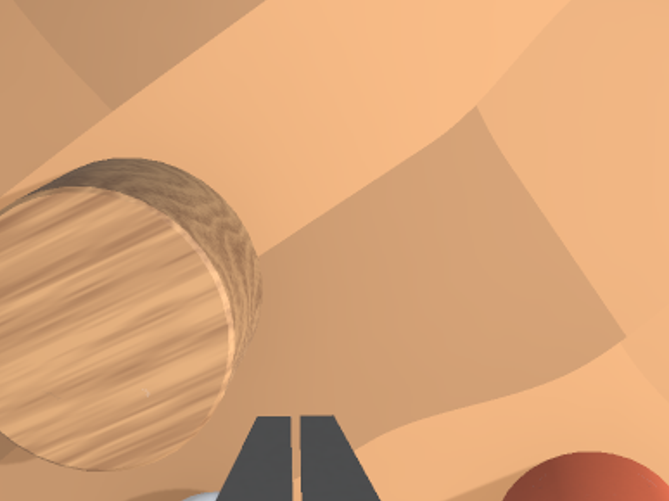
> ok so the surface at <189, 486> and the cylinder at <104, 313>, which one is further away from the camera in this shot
the surface at <189, 486>
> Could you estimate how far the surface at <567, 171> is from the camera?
roughly 18.5 cm
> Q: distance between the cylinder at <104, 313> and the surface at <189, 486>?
roughly 5.2 cm
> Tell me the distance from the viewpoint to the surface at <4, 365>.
roughly 17.3 cm
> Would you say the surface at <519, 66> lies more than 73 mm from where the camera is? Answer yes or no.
yes
